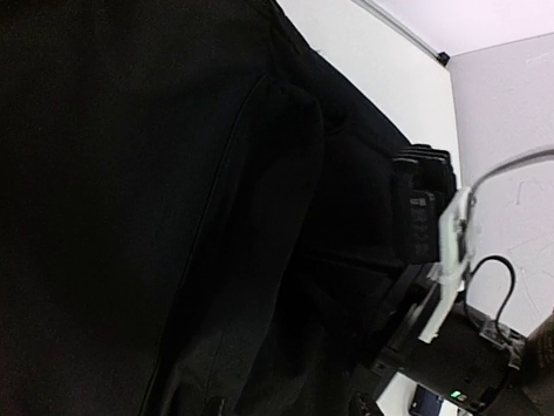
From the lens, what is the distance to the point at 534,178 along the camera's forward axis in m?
0.630

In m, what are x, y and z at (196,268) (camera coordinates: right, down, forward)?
(-0.042, 0.031, 0.202)

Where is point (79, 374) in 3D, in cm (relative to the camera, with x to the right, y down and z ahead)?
(-9.0, 7.5, 15.6)

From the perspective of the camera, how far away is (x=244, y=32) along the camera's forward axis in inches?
8.40

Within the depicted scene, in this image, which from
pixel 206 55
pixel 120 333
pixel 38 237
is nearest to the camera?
pixel 38 237

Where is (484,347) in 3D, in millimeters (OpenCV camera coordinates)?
(110, 75, 185)

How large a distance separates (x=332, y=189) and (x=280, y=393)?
0.415 feet

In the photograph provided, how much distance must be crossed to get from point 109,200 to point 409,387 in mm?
531

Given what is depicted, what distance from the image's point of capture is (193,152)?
8.02 inches

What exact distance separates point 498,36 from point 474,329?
0.694 m

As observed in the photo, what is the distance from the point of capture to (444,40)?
0.696 m

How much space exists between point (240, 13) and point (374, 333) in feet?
0.634

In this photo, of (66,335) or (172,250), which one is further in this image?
(172,250)

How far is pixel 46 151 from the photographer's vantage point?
0.501 ft

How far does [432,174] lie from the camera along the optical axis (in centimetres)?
16.5

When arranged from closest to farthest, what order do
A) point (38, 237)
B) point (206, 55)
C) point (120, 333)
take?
point (38, 237)
point (120, 333)
point (206, 55)

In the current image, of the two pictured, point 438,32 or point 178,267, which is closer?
point 178,267

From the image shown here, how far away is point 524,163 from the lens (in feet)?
2.119

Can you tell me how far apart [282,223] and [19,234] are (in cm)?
13.1

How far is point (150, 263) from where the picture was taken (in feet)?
0.613

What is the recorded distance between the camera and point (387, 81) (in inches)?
21.52

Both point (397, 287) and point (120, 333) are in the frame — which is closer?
point (120, 333)

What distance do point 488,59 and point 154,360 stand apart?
80.3cm
